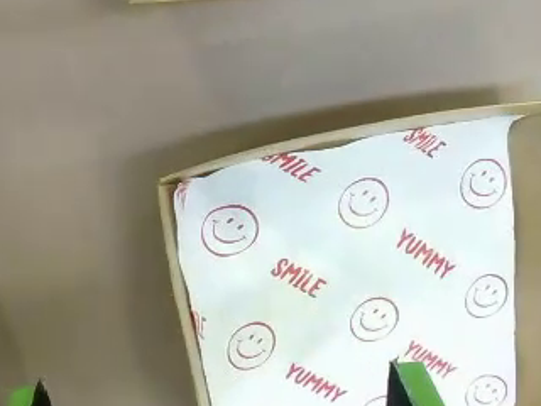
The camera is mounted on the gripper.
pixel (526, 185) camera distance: 20.5 centimetres
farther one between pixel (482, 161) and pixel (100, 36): pixel (482, 161)
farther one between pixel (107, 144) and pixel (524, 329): pixel (524, 329)
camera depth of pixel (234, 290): 20.0 centimetres
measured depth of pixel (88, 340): 19.8 centimetres
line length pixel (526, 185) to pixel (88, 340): 16.2 centimetres
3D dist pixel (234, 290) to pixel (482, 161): 9.7 centimetres
